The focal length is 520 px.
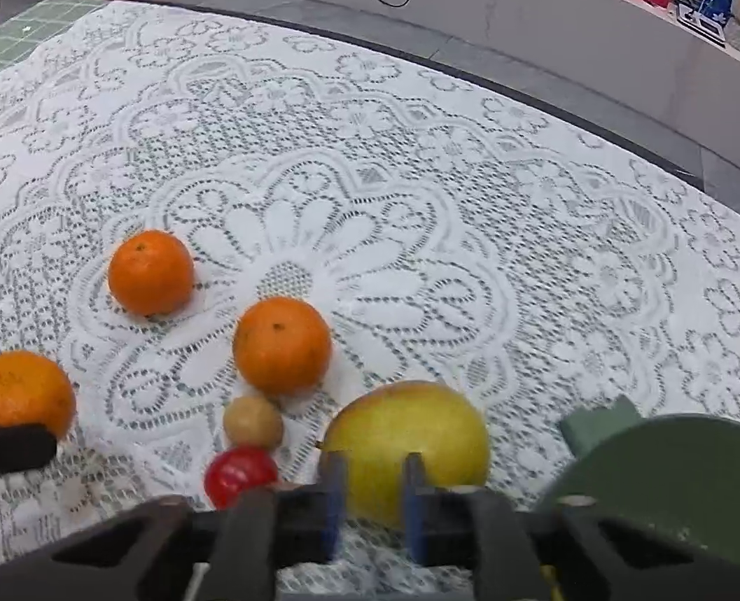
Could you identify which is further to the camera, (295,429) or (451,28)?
(451,28)

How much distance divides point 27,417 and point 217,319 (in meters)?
0.130

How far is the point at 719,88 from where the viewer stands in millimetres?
1111

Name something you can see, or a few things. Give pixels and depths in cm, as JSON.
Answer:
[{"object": "yellow-green mango", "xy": [418, 429], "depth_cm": 17.9}]

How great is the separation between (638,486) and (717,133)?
144.5cm

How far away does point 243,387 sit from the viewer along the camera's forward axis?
25.4 cm

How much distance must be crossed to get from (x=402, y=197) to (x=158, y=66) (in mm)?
286

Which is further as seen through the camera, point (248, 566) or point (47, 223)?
point (47, 223)

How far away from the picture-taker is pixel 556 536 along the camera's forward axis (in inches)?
3.20

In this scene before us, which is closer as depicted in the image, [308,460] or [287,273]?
[308,460]

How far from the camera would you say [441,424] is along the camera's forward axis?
0.593 feet

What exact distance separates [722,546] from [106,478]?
308 mm

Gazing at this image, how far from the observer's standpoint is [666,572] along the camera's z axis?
0.058 m

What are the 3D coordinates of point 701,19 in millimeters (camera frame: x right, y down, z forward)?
(941, -829, 1125)

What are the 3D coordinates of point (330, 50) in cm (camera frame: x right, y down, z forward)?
(-3.8, -24.4, 47.0)

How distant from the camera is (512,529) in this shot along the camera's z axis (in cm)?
7.7

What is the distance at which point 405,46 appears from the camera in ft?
4.437

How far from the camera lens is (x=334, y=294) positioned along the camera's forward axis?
29.5 centimetres
